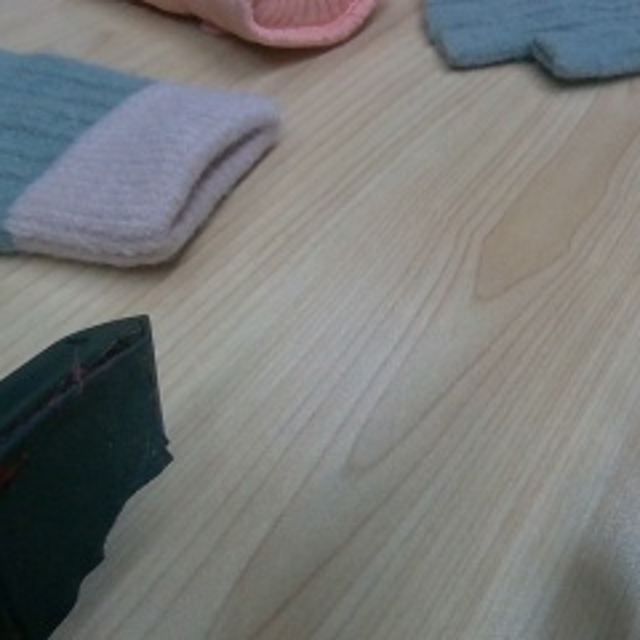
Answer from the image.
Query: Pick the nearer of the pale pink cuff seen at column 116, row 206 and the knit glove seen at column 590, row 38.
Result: pale pink cuff
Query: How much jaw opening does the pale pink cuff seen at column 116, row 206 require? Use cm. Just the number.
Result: 7.4
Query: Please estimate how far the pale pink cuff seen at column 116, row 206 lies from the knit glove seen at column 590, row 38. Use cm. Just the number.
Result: 19.1
